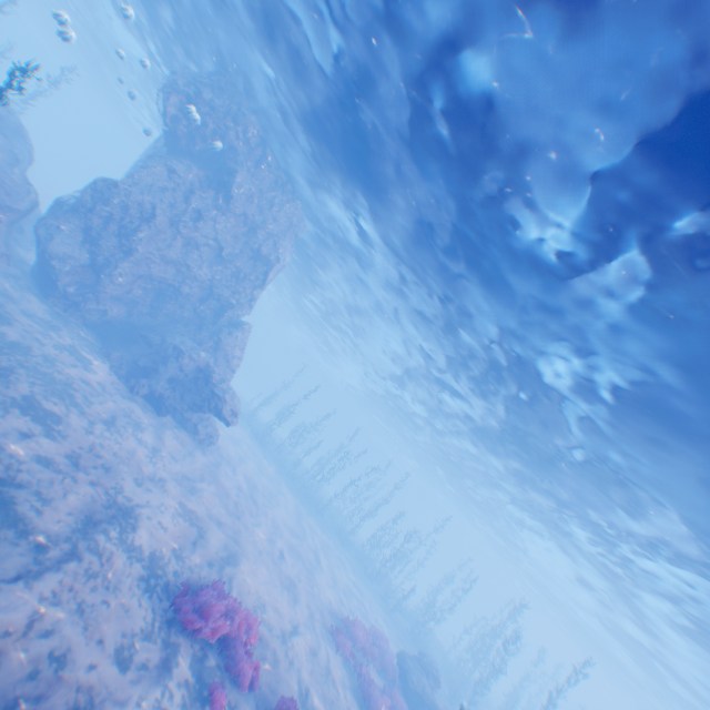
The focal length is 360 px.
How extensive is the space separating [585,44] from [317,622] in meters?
18.6

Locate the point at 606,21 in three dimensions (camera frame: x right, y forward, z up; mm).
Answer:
(4114, 5812, 5458)

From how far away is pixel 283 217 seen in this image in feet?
68.4

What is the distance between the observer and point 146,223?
15.6 meters

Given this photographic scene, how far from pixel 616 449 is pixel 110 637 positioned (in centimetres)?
1587

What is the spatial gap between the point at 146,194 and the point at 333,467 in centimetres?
2600

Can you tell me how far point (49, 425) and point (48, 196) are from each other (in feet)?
121

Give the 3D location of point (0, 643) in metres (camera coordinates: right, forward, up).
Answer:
(-4.79, 4.80, -3.91)

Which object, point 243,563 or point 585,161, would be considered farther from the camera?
point 243,563

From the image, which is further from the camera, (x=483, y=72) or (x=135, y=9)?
(x=135, y=9)

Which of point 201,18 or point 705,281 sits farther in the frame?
point 201,18

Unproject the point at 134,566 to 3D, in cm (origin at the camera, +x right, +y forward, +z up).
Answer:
(-488, 787, -468)

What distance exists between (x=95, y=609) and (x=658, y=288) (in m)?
13.1

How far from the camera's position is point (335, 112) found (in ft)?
42.1

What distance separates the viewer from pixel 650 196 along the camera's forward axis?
6988mm

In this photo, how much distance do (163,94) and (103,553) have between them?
1878 cm

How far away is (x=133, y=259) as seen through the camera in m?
15.7

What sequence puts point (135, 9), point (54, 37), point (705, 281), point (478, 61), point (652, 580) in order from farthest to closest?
1. point (54, 37)
2. point (135, 9)
3. point (652, 580)
4. point (478, 61)
5. point (705, 281)

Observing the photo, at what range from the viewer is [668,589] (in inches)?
699

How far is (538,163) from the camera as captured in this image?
828 cm

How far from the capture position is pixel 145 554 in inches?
333

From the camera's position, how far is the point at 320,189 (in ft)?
58.6

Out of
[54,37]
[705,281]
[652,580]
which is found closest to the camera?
[705,281]
